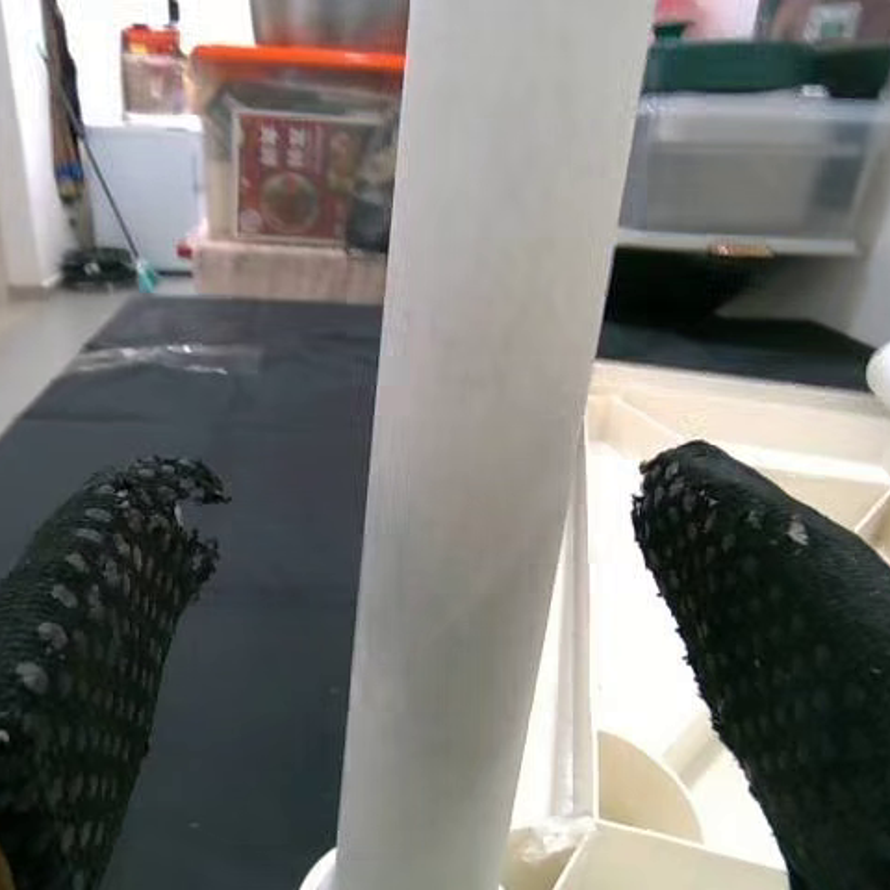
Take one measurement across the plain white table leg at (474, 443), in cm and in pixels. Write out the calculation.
True span ~ 3.2 cm
Opposite edges: (373, 433), (576, 453)
Apparent span = sqrt((576 - 373)**2 + (453 - 433)**2) = 204 px
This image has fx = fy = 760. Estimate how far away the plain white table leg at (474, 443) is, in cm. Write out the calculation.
Depth = focal length * true span / apparent span = 760 * 3.2 / 204 = 11.9 cm
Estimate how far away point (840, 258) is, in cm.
86.5
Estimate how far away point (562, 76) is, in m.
0.096
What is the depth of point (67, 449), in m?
0.500
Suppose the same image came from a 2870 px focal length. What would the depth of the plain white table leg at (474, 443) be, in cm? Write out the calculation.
Depth = focal length * true span / apparent span = 2870 * 3.2 / 204 = 45.0 cm
